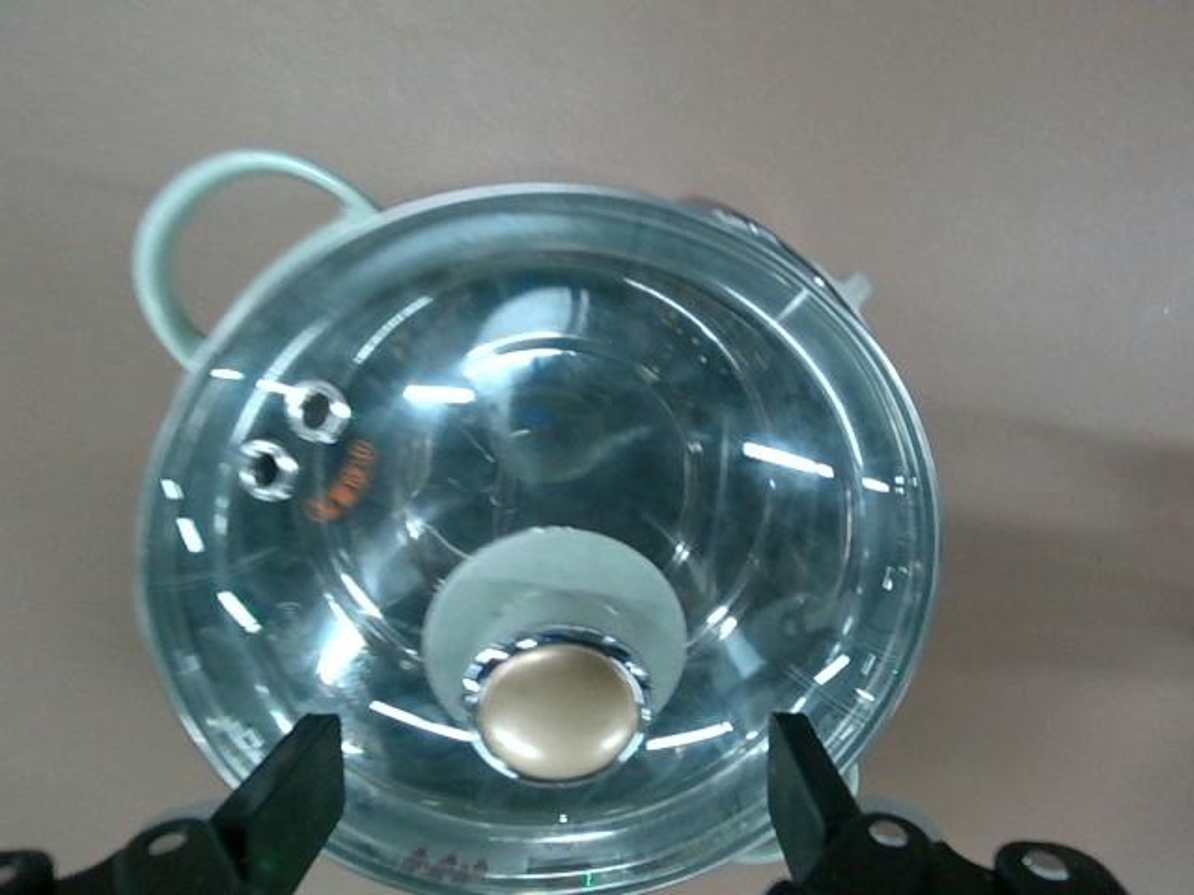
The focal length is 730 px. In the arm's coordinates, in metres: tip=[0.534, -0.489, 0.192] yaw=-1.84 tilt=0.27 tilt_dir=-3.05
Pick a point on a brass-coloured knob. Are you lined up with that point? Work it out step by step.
Brass-coloured knob: pixel (556, 702)
Going straight down, the gripper lands at: (556, 709)
Error right in the image ≈ 0.000 m
Error up in the image ≈ 0.002 m
Image right, in the arm's axes = (cos(yaw), sin(yaw)) = (cos(-1.84), sin(-1.84)) = (-0.266, -0.964)
Image up, in the arm's axes = (-sin(yaw), cos(yaw)) = (0.964, -0.266)
Move = error right · image right + error up · image up = 0.000 · (-0.266, -0.964) + 0.002 · (0.964, -0.266) = (0.002, -0.001) m
Goal = tip + move = (0.534, -0.489) + (0.002, -0.001) = (0.536, -0.490) m
Length of the move = √(0.002² + (-0.001)²) = 0.002 m
Lined up (within 0.02 m)? 0.002 < 0.02, so yes
